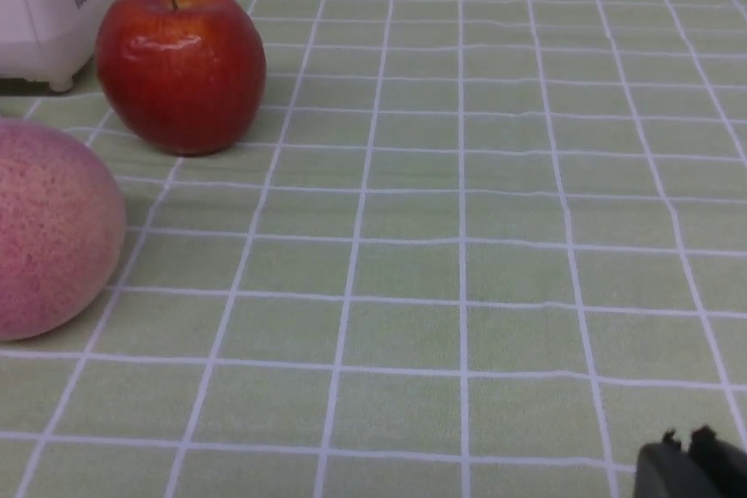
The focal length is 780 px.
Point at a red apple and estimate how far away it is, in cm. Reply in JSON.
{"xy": [181, 67], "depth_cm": 35.2}
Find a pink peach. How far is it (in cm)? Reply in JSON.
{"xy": [11, 229], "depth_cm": 26.2}
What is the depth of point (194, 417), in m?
0.28
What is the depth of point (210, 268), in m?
0.34
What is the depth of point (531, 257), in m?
0.34
